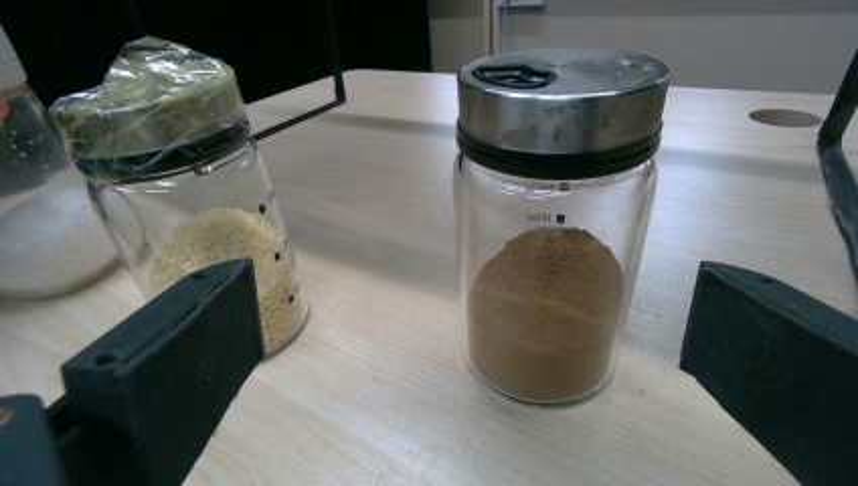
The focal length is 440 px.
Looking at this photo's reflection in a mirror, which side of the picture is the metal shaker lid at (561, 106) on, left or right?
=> left
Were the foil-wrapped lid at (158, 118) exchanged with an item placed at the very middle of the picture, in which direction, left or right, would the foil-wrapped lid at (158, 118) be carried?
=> right
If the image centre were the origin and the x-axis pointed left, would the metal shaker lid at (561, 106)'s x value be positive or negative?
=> negative
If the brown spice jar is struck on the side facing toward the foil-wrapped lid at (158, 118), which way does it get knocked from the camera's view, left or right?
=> right
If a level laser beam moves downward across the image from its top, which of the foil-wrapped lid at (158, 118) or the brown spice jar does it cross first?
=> the foil-wrapped lid
